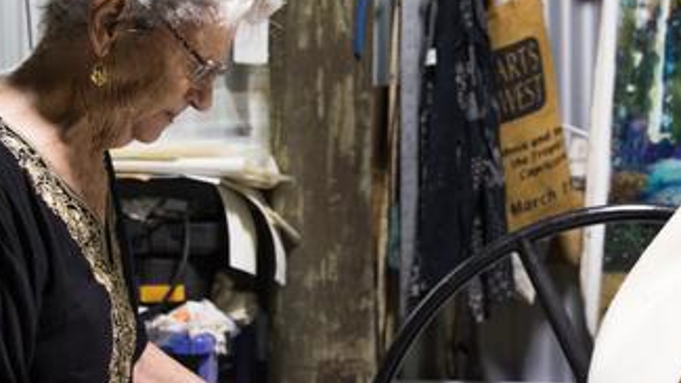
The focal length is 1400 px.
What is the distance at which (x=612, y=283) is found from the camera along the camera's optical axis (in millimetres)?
3029

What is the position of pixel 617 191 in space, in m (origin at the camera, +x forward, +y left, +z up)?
(3.03, -0.60, 0.00)

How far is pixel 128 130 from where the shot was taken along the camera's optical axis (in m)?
1.61

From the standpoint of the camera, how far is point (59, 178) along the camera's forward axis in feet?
4.91

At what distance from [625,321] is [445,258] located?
148 centimetres

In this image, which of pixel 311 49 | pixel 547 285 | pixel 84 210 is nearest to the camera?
pixel 84 210

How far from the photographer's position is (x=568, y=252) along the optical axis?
3084mm

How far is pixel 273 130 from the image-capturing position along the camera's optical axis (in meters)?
3.17

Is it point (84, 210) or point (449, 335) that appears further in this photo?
point (449, 335)

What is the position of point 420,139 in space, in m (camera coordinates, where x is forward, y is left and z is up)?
(3.03, -0.17, 0.11)

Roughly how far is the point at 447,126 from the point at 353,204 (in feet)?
0.86

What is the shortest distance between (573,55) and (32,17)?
1.24 m

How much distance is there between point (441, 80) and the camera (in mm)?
2985

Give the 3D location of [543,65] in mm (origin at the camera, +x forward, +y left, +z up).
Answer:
(3028, -441, 273)

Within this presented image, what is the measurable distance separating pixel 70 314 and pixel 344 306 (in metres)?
1.56

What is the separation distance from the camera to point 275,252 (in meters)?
2.95

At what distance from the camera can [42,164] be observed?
1.47 metres

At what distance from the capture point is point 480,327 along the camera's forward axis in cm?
319

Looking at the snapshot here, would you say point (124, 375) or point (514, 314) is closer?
point (124, 375)

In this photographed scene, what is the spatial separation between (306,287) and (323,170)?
253 millimetres

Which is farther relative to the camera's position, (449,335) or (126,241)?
(449,335)

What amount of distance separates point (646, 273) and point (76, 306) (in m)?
0.61

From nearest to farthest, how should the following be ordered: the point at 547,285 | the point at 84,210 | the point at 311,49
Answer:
the point at 84,210, the point at 547,285, the point at 311,49
